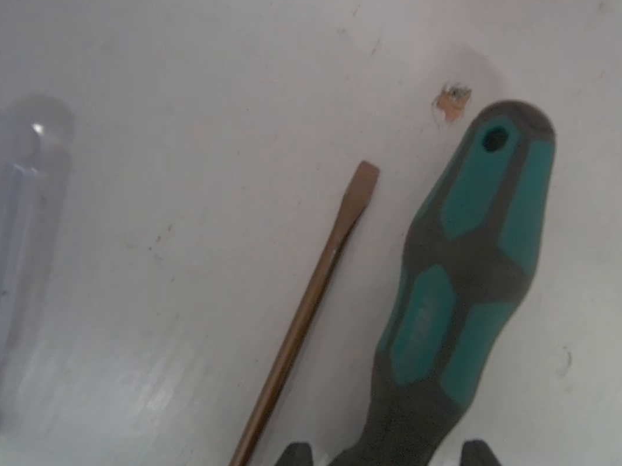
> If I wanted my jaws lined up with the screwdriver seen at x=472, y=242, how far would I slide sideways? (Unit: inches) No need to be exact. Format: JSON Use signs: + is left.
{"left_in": -1}
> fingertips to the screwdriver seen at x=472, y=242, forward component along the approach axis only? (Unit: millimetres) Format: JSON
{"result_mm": 12}
